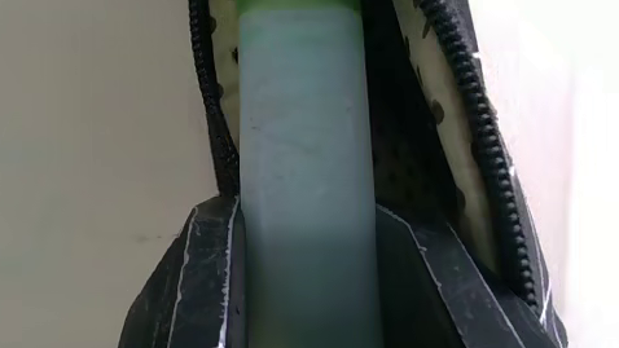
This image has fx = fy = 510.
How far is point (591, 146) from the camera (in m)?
0.213
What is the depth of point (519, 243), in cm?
6.9
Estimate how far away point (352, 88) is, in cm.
8.5
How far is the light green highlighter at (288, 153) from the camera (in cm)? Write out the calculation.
Physical span ≈ 2.2 cm
Edges: (240, 155), (371, 150)
Span in the image = √((371 − 240)² + (155 − 150)²) = 131 px
Depth = focal length × physical span / span in the image = 510 × 2.2 / 131 = 8.6 cm
